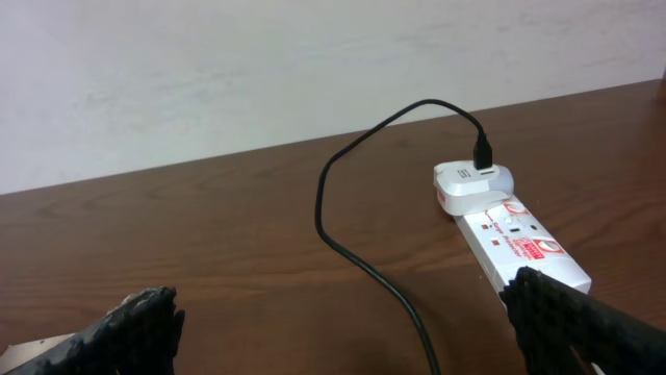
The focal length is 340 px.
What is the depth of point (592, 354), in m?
0.064
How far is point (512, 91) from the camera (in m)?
0.580
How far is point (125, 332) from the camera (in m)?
0.071
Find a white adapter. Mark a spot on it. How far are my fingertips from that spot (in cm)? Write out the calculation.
Where the fingertips would meet: at (329, 310), depth: about 9.5 cm
White adapter: at (472, 189), depth: about 32.5 cm
Ahead = object depth - fingertip depth = 32.5 - 9.5 = 23.0 cm
Right of the fingertips: about 13.8 cm
Down from the fingertips: about -3.2 cm
Distance = sqrt(ahead^2 + right^2 + down^2) = sqrt(23.0^2 + 13.8^2 + (-3.2)^2) = 27.0 cm
